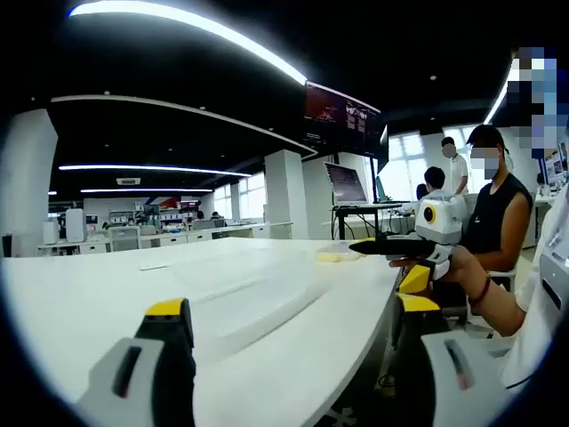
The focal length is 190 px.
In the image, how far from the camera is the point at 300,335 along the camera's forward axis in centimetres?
16.3

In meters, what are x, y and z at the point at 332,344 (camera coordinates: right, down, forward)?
(0.040, 0.123, 0.140)

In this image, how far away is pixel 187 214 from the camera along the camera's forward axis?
501.6cm

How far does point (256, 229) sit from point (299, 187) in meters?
2.005

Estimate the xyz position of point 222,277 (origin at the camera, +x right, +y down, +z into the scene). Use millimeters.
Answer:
(-150, 146, 385)

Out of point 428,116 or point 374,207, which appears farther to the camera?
point 428,116

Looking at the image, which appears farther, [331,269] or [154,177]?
[154,177]

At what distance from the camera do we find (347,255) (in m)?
0.456

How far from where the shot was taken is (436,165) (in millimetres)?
3323

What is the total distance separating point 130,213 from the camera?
4.408 metres

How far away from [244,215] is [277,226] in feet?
6.972

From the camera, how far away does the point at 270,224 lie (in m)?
3.916

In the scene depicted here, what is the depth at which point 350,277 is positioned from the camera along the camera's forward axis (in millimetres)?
321

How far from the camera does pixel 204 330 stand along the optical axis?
16.9 cm

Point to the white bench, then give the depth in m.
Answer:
[267,294], 0.288 m

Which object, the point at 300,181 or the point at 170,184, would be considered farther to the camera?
the point at 170,184

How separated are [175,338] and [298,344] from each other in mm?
128

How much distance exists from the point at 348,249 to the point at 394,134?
4.677 meters
